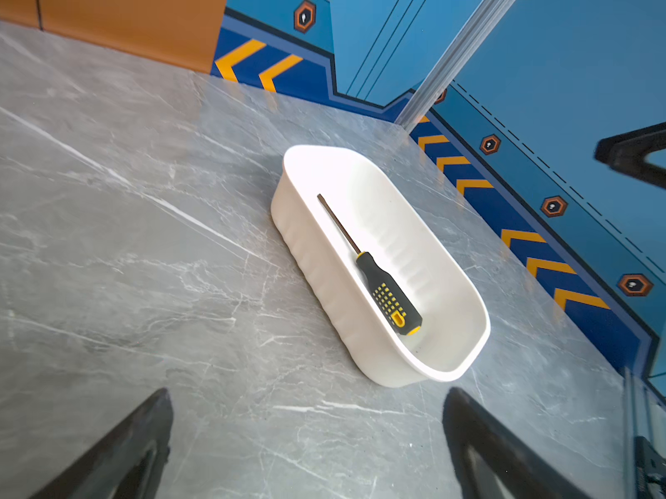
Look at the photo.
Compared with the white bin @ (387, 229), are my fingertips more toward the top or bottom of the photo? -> bottom
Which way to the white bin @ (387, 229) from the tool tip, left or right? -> right
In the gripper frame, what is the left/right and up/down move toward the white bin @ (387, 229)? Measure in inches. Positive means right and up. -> (4.0, -2.3)
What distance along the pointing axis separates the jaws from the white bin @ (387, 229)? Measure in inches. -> 10.8
